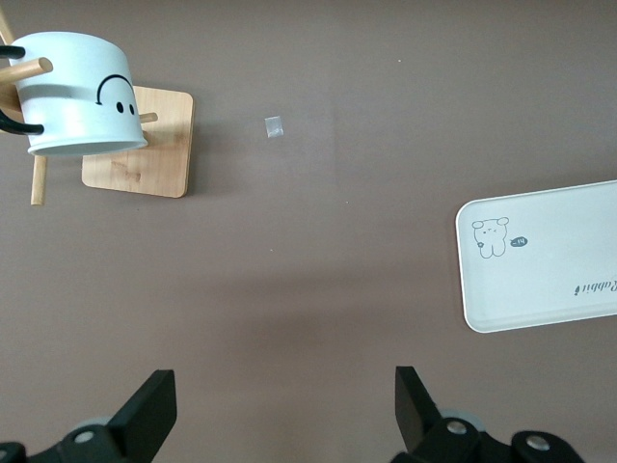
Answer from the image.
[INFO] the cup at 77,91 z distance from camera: 0.294 m
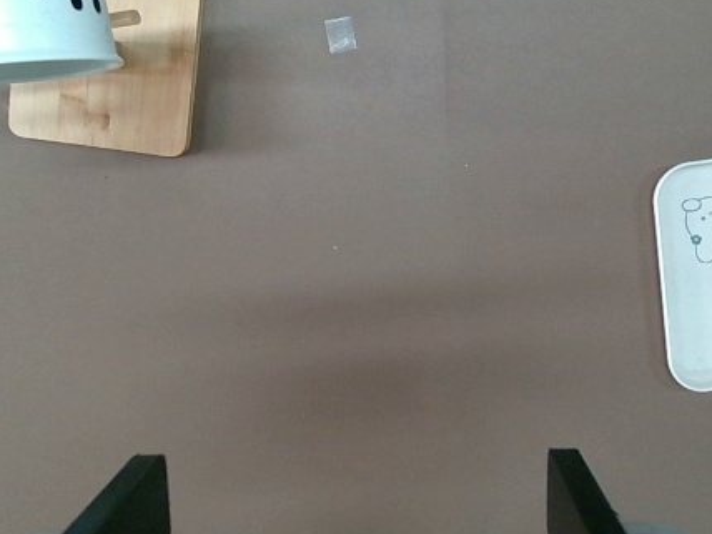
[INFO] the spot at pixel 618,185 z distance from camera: 0.571 m
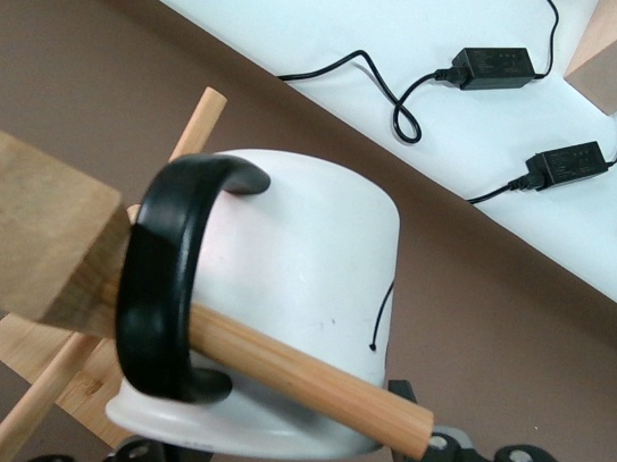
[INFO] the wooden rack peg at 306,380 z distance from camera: 0.089 m
